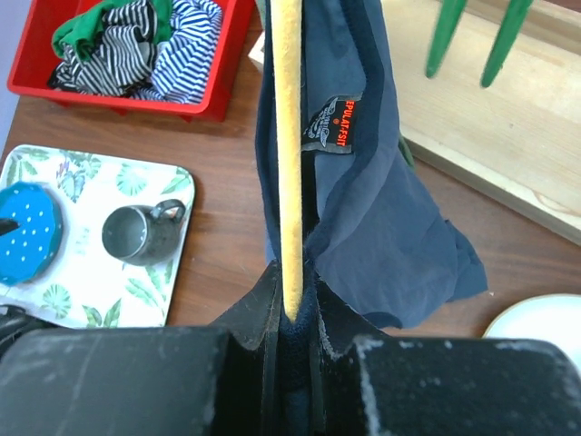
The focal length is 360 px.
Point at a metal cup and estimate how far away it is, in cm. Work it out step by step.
Pixel: (140, 236)
Edges: (103, 240), (179, 229)
Span in the image = √((179 - 103)² + (240 - 229)²) = 77 px
Real span ≈ 11.0 cm
Depth = focal length · real span / span in the image = 360 · 11.0 / 77 = 51.4 cm
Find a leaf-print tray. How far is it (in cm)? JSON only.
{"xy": [87, 290], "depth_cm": 62.8}
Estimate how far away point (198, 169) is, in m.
0.609
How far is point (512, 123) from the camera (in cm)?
48.2
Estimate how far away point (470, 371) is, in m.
0.031
